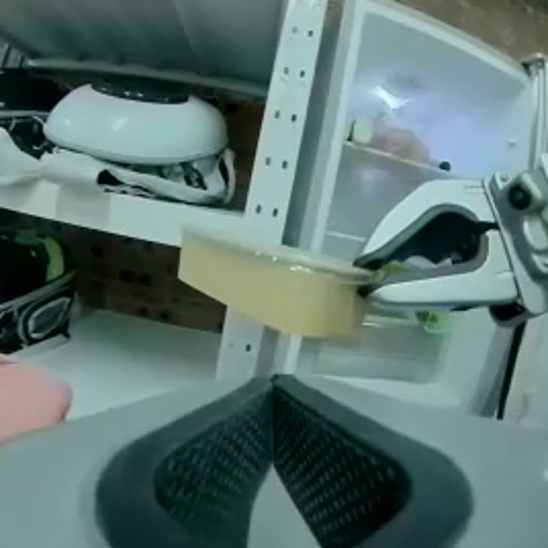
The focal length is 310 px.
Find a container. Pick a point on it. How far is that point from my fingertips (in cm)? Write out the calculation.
Where the fingertips would meet: at (296, 372), depth: about 11.0 cm
Container: at (268, 287), depth: about 18.7 cm
Forward = object depth - fingertip depth = 18.7 - 11.0 = 7.7 cm
Right of the fingertips: about -1.2 cm
Down from the fingertips: about -1.9 cm
Straight-line distance = sqrt(forward^2 + right^2 + down^2) = sqrt(7.7^2 + (-1.2)^2 + (-1.9)^2) = 8.0 cm
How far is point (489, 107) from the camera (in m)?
0.658
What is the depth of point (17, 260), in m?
0.607
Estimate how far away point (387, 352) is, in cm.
67.9
